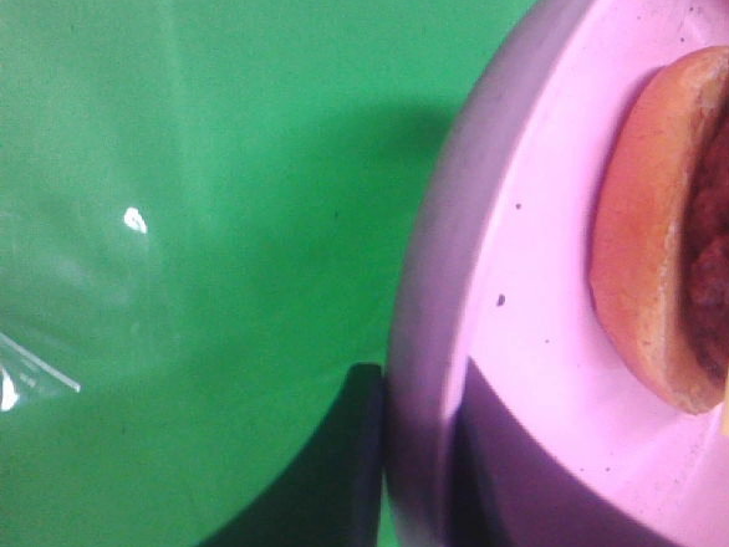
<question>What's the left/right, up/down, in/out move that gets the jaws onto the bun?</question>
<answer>Seen from the gripper's frame, the fingertips reach the bun by moving 6.2 centimetres to the right, 1.5 centimetres up and 3.8 centimetres forward.</answer>
